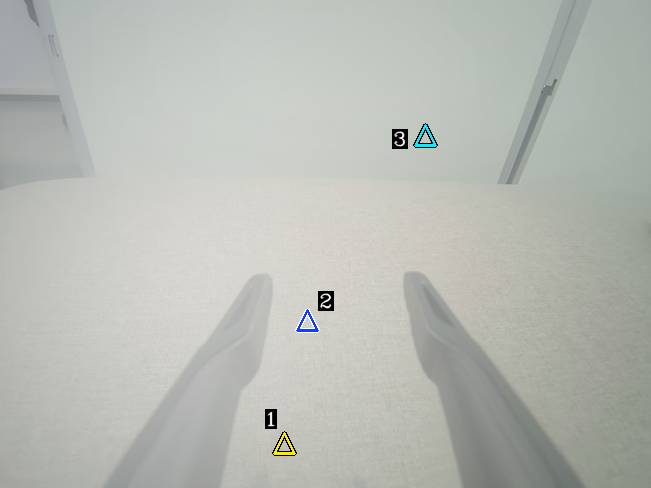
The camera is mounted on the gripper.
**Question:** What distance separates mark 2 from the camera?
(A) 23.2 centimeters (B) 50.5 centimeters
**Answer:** (A)

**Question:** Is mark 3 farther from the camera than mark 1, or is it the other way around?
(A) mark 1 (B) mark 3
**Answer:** (B)

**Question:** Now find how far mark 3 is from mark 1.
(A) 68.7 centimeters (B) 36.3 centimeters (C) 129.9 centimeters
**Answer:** (A)

